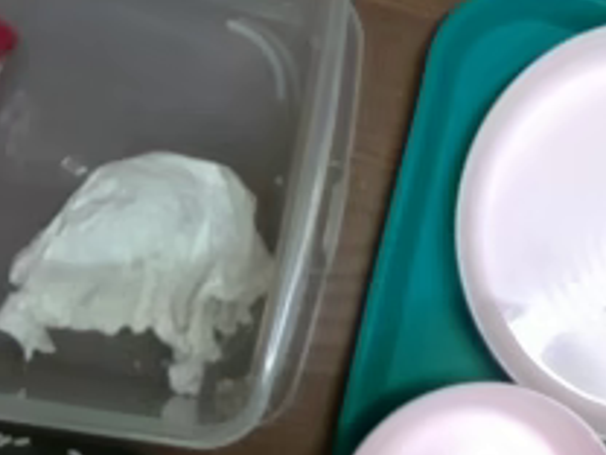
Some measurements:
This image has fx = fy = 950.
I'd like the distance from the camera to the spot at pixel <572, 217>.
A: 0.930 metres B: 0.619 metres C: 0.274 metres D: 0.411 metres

D

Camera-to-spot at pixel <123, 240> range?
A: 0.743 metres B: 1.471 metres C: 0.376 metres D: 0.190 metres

C

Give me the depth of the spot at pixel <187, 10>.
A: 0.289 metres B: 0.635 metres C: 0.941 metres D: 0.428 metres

D

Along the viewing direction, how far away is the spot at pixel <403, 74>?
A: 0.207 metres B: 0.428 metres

B

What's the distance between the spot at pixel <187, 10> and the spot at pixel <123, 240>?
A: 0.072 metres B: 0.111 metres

B

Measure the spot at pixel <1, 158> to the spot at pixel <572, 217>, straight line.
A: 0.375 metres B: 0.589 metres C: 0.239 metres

C

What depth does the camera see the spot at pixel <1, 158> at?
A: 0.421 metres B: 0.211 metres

A

